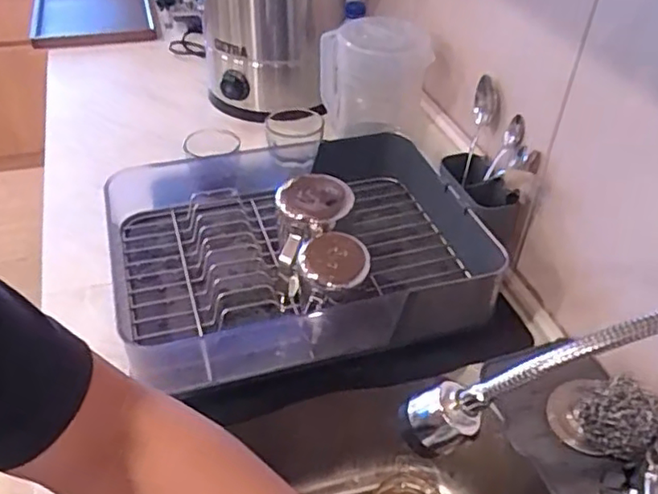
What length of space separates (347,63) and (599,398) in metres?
0.561

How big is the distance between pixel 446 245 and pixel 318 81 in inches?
16.43

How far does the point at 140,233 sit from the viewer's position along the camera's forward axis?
2.693ft

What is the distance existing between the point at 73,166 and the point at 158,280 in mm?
421

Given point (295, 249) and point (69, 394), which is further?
point (295, 249)

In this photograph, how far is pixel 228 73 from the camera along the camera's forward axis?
42.53 inches

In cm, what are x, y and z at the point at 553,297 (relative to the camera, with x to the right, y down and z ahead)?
(28.1, 6.3, 77.9)

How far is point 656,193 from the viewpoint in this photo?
0.609 metres

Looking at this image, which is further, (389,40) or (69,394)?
(389,40)

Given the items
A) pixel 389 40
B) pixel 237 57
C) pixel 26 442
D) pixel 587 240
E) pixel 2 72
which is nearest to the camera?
pixel 26 442

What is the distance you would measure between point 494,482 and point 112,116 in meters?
0.874

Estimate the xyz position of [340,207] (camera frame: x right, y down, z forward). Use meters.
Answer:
(0.013, -0.044, 0.697)

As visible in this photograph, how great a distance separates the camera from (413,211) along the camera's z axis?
865 mm

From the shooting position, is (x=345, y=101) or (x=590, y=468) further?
(x=345, y=101)

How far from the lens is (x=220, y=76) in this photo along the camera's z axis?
1.106 metres

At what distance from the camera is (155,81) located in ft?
3.940

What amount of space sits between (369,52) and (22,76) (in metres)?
1.716

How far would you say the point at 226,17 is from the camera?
3.439 ft

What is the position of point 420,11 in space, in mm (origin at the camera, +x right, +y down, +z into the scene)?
(149, -384, 1020)

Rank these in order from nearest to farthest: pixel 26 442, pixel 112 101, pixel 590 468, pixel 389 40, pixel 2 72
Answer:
1. pixel 26 442
2. pixel 590 468
3. pixel 389 40
4. pixel 112 101
5. pixel 2 72

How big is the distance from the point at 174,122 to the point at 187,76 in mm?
182

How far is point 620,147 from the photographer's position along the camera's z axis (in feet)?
2.106

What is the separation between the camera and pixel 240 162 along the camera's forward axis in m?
0.873
